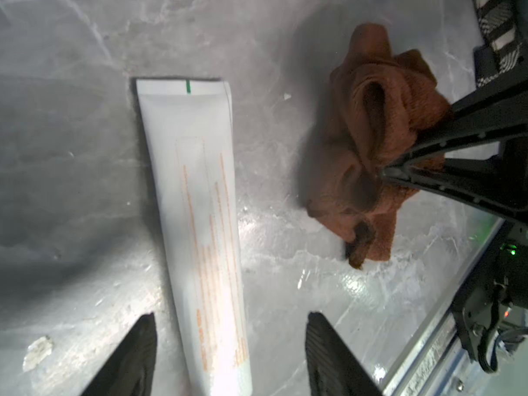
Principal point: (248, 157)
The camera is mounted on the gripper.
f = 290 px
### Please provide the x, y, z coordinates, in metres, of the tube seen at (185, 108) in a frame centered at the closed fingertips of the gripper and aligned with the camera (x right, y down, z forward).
(-0.028, -0.076, 0.054)

